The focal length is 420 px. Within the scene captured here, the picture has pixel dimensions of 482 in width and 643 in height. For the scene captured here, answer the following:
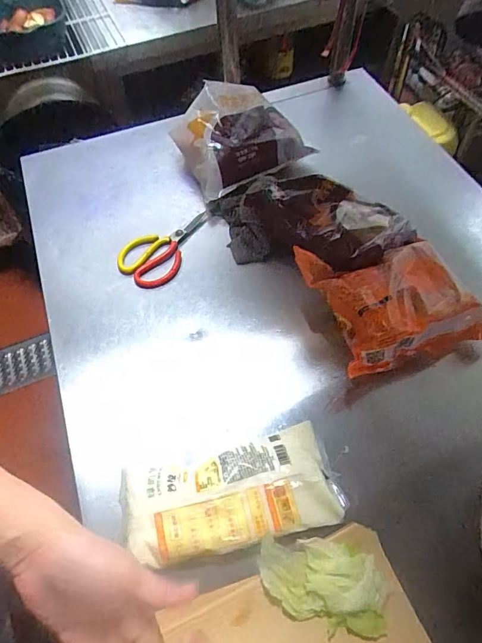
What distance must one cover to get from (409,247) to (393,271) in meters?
0.06

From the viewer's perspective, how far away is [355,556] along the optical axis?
18.20 inches

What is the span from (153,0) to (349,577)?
6.184 ft

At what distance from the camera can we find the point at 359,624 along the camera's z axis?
43.5 centimetres

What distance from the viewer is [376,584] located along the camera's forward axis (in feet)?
1.46

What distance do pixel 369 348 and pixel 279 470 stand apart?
0.19 metres

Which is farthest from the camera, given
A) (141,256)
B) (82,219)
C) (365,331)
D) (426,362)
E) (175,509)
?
(82,219)

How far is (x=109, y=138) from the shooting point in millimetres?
921

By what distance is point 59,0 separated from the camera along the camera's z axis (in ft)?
4.17

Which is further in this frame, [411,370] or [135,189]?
[135,189]

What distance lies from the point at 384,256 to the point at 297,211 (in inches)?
6.69

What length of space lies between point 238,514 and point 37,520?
22.0 cm

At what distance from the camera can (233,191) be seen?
2.516 ft

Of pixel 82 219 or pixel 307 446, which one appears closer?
pixel 307 446

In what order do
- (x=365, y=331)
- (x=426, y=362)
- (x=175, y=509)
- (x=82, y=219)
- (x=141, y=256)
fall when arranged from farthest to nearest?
(x=82, y=219), (x=141, y=256), (x=426, y=362), (x=365, y=331), (x=175, y=509)

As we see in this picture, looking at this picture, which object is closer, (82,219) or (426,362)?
(426,362)

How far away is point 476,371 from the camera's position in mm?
608

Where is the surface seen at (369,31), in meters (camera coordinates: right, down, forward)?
(0.322, -0.726, 1.045)

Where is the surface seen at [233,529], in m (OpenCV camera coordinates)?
(-0.008, 0.236, 0.474)

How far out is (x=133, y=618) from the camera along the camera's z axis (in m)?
0.34

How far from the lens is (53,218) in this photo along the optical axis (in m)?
0.84

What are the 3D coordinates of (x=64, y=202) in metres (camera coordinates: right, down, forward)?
(-0.365, -0.247, 0.864)

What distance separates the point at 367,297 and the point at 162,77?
1.17 meters
